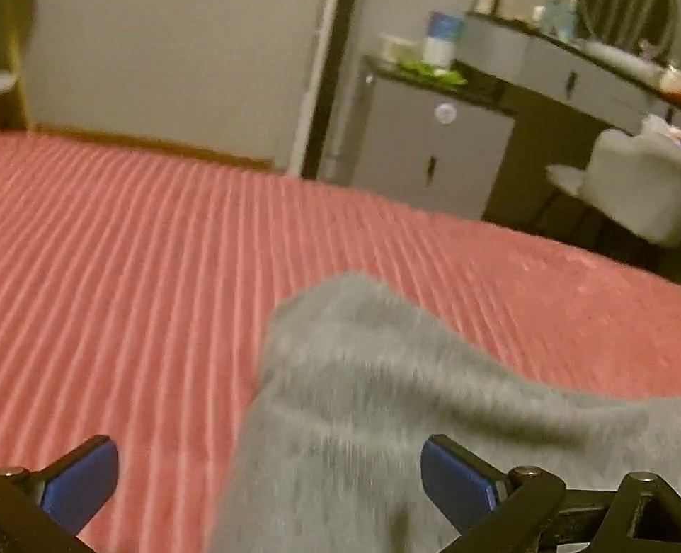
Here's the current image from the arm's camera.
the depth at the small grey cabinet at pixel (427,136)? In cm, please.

About 137.4 centimeters.

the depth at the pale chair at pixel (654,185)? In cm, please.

About 120.0 centimeters.

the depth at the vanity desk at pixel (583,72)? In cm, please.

About 128.8 centimeters.

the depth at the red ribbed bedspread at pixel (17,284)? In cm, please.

About 28.8 centimeters.

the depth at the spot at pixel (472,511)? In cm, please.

About 10.7 centimeters.

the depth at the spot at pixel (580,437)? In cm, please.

About 20.6 centimeters.

